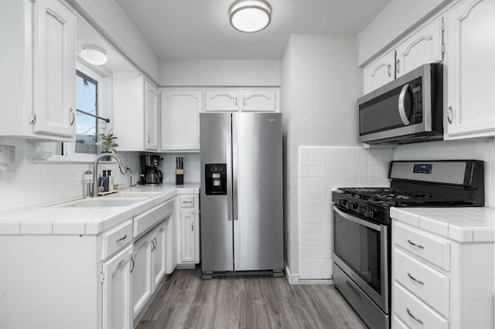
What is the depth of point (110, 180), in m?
2.348
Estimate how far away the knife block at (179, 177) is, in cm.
305.0
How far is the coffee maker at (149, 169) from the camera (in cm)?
305.7
